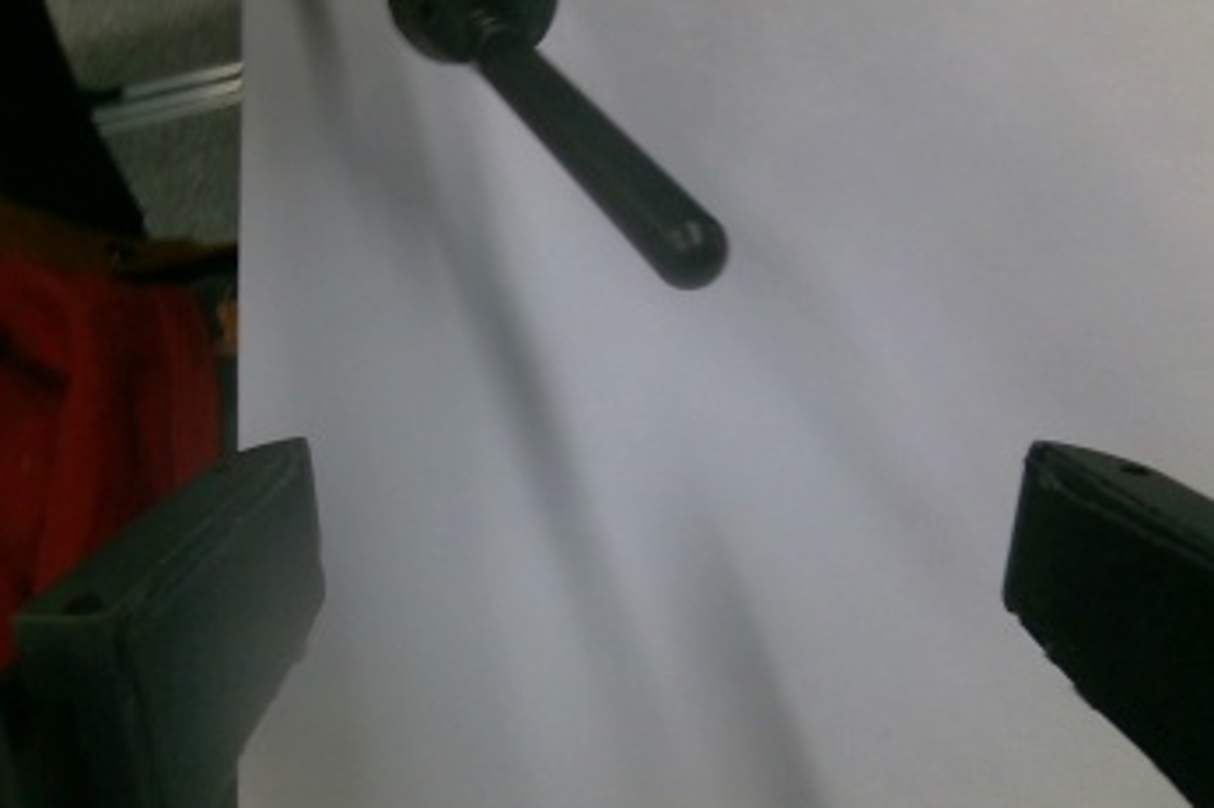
Side to side, the width of the dark handle is about 0.010 meters.
